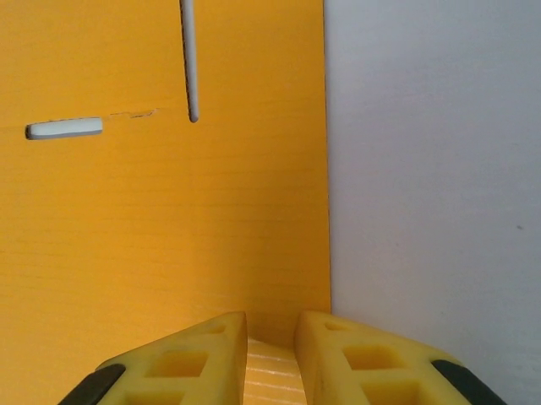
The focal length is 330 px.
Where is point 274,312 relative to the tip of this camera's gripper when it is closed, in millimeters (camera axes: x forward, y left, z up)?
(-5, 0, 6)

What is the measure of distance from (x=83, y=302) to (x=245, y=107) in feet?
0.276

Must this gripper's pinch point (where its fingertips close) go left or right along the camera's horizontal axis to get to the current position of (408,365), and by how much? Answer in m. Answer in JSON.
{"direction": "right", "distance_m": 0.025}

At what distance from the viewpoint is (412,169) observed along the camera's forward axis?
0.078m

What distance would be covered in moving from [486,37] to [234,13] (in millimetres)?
59

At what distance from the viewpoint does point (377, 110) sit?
0.078m

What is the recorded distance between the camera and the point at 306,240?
0.085 metres

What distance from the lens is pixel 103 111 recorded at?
101 millimetres

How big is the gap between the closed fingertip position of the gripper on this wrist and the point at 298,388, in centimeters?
1.7

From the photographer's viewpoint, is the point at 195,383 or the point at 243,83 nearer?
the point at 195,383

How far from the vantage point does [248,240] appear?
0.089m

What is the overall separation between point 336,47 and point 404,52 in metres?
0.016

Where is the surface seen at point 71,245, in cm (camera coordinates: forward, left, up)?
(10.9, 6.7, -1.5)

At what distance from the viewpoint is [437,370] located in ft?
0.198

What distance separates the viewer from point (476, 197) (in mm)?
75

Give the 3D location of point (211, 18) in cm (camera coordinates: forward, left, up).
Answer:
(8.7, 1.6, 4.9)

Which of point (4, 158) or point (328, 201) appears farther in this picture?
point (4, 158)

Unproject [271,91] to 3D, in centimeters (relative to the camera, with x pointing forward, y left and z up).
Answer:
(8.4, 0.0, 2.8)

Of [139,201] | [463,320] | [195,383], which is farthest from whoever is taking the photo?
[139,201]

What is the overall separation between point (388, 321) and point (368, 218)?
0.089 feet

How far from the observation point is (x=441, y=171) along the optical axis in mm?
77

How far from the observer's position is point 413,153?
0.255 ft

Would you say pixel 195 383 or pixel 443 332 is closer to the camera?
pixel 195 383

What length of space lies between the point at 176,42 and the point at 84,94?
0.036m

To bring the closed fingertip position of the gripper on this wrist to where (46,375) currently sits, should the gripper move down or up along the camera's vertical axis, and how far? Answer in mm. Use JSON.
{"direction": "down", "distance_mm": 27}

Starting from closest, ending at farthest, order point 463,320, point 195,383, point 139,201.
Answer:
point 195,383
point 463,320
point 139,201

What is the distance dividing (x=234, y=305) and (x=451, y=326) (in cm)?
5.6
